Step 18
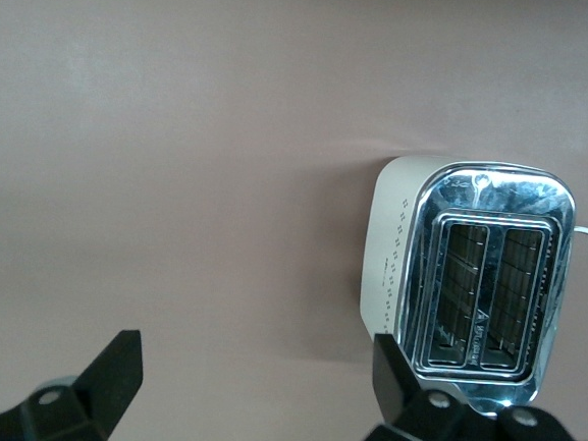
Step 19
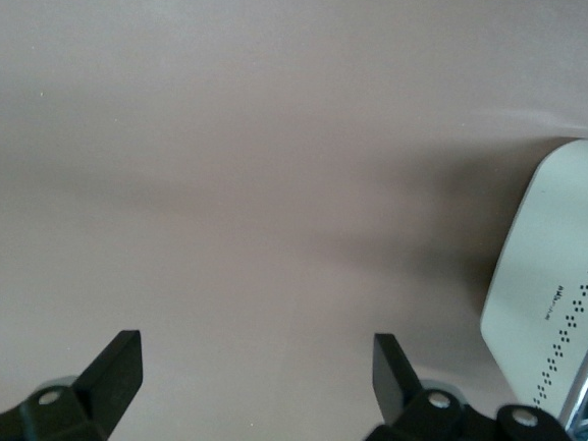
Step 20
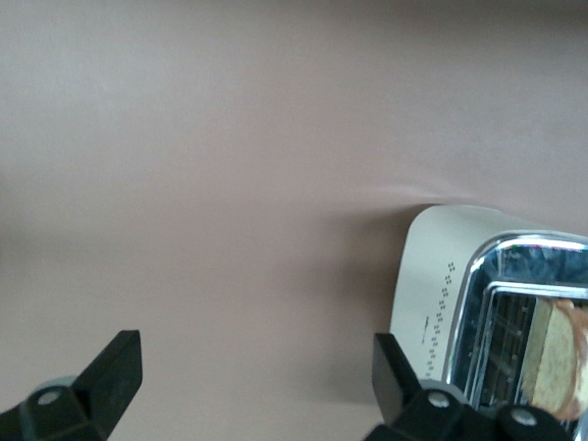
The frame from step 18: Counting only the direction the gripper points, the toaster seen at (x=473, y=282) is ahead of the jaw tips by 196 mm.
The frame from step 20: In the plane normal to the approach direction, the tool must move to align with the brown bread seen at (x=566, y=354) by 257 mm to the right and 98 mm down.
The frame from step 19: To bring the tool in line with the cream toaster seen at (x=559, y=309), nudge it right.
